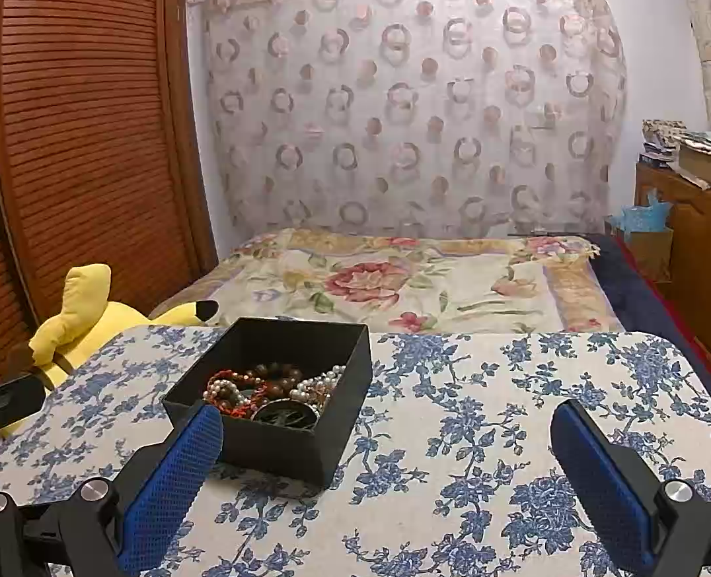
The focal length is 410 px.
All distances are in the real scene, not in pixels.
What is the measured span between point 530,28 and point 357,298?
5.521 ft

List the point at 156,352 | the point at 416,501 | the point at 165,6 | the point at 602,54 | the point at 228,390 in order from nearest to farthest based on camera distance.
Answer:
the point at 416,501 → the point at 228,390 → the point at 156,352 → the point at 165,6 → the point at 602,54

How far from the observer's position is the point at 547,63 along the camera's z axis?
5.510ft

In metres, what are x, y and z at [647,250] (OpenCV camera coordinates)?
(1.306, -0.176, 1.487)

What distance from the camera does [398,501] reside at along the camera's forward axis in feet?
0.790

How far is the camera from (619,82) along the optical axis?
5.242 feet

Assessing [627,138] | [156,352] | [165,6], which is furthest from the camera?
[627,138]

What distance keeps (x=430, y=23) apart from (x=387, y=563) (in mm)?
2207

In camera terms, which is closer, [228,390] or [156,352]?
[228,390]

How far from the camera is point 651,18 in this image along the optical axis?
1.387 meters

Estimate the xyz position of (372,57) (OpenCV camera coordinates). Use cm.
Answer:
(6.9, -121.3, 188.9)

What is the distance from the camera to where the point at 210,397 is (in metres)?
0.322

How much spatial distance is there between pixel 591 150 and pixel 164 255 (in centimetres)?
204.2

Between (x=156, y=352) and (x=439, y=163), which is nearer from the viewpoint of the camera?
(x=156, y=352)

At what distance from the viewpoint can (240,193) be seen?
235.4 cm

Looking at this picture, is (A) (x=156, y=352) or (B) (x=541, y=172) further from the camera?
(B) (x=541, y=172)

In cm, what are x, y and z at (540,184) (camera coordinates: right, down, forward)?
(97.9, -56.0, 196.1)

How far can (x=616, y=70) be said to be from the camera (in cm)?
157.7

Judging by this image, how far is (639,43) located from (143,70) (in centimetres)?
232.0

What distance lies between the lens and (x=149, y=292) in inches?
47.47

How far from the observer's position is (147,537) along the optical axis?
6.4cm

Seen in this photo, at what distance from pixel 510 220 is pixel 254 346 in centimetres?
199.5

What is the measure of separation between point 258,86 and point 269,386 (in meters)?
2.171
